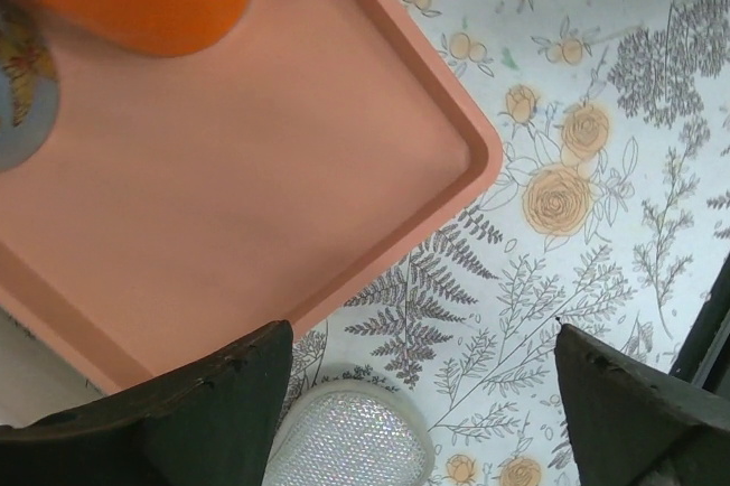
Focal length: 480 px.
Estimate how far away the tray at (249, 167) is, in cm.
22.4
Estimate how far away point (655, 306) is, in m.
0.292
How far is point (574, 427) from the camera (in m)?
0.129
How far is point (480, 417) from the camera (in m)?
0.296
